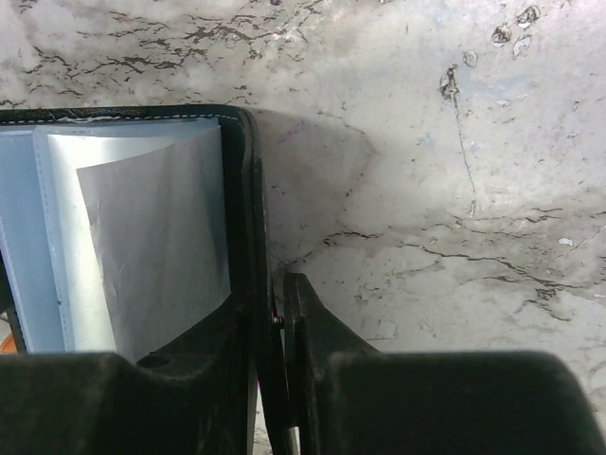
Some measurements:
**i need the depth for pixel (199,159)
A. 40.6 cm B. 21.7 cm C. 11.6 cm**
C

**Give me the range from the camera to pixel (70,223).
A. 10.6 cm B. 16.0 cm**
A

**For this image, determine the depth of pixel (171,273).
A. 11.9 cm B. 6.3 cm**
A

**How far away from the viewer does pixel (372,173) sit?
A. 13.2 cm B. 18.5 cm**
A

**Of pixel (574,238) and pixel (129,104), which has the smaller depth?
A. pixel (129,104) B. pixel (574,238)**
B

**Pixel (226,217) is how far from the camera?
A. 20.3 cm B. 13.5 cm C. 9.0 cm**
B

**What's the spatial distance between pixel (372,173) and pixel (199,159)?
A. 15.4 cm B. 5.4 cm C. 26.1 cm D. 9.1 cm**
B

